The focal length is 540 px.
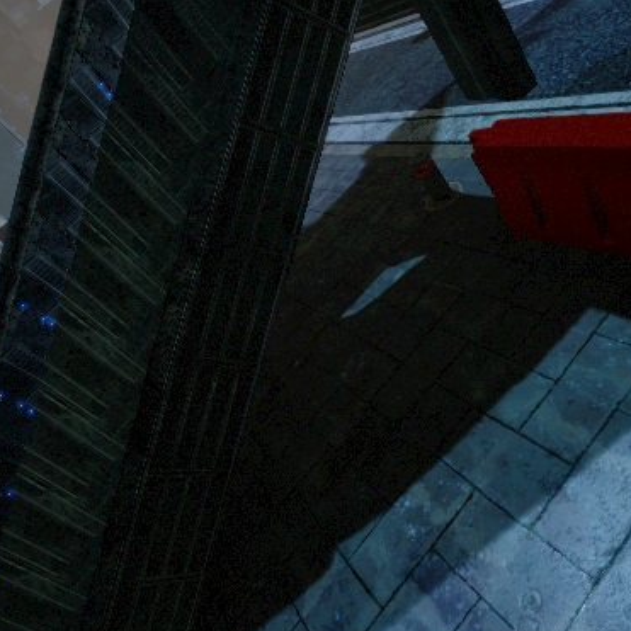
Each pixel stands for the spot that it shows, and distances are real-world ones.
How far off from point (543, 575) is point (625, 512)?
0.51 metres

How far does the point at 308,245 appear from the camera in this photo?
6.98 meters

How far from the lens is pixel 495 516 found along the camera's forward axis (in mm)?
3061

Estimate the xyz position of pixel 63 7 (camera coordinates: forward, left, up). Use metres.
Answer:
(2.60, 1.19, 1.48)

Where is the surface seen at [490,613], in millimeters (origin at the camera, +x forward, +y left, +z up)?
(2767, -884, -1460)

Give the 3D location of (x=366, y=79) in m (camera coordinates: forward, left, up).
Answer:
(10.87, -1.09, 4.94)

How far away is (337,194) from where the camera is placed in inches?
296

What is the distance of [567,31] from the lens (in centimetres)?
663

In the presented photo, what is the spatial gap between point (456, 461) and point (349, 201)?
4431 mm

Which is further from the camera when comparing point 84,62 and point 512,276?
point 512,276

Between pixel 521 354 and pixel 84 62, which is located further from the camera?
pixel 521 354

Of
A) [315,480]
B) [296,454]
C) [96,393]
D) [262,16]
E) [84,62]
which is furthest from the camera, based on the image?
[296,454]

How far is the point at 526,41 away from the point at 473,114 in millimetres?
1705

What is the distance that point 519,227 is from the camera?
4333 millimetres

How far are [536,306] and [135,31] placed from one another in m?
3.12

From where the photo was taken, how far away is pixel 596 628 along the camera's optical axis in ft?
7.98

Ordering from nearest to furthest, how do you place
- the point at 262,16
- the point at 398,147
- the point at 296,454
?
the point at 262,16, the point at 296,454, the point at 398,147

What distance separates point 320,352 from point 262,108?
2577 millimetres

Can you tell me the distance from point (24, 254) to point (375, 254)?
363 cm

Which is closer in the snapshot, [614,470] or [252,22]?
[614,470]

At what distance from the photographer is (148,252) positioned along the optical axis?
10.7 feet

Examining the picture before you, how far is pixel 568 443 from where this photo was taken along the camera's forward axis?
3044 mm

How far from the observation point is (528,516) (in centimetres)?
294
